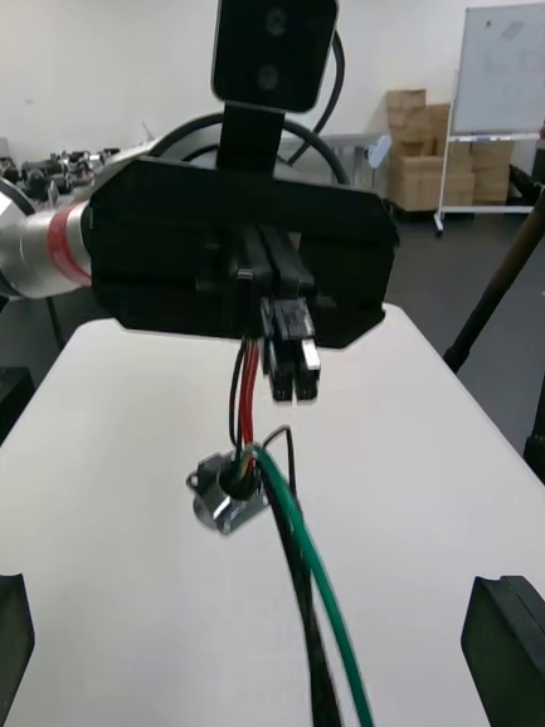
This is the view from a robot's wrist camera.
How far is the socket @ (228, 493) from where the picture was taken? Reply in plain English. It's 225 millimetres away.
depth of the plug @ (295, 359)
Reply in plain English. About 113 millimetres.
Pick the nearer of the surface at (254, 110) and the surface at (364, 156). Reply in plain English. The surface at (254, 110) is nearer.
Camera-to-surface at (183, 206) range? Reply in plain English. Its depth is about 176 millimetres.
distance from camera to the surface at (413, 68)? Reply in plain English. Approximately 4744 millimetres.
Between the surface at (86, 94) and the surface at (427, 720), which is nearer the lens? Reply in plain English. The surface at (427, 720) is closer.
